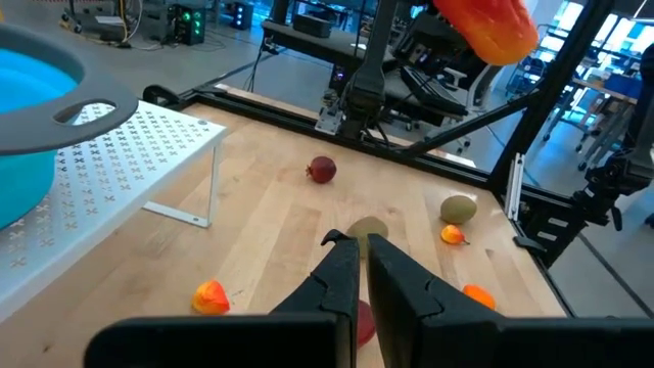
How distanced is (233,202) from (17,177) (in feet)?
1.03

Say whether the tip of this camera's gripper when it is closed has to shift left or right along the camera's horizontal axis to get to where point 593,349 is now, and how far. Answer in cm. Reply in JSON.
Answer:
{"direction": "right", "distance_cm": 1.9}

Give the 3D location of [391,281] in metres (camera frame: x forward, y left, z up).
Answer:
(0.075, -0.014, -0.021)

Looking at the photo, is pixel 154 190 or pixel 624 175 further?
pixel 624 175

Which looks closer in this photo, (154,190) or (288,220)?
(154,190)

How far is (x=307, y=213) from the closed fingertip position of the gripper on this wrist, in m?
0.40

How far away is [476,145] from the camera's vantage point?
11.653ft

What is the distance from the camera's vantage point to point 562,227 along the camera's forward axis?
0.78 metres

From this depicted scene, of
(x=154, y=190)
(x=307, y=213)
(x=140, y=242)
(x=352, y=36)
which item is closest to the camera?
(x=154, y=190)

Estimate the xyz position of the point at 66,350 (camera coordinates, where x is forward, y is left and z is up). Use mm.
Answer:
(262, 210, -130)

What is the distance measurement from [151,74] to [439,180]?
3.35 meters

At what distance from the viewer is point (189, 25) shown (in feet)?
14.64

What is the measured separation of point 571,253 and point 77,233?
299.0 centimetres

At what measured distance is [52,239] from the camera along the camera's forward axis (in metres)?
0.18

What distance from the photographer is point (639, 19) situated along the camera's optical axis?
4.06 m

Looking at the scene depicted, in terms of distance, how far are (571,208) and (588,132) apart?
4.69 metres

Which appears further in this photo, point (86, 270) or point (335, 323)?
point (86, 270)

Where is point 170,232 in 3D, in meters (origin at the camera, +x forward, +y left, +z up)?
(0.398, 0.193, -0.055)

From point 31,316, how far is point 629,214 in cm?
452.5

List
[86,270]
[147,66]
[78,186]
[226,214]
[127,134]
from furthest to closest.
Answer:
[147,66], [226,214], [86,270], [127,134], [78,186]

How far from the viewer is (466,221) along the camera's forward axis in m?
0.60

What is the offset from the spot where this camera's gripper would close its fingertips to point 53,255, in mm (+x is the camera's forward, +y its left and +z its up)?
(66, 158, -17)

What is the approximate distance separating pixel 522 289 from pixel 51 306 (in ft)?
1.86

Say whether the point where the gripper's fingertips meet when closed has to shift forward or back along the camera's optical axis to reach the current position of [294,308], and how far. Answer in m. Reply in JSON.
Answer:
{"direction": "back", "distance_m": 0.048}

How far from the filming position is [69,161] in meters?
0.25

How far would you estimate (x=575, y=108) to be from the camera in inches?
183.06

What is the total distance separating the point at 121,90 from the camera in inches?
6.97
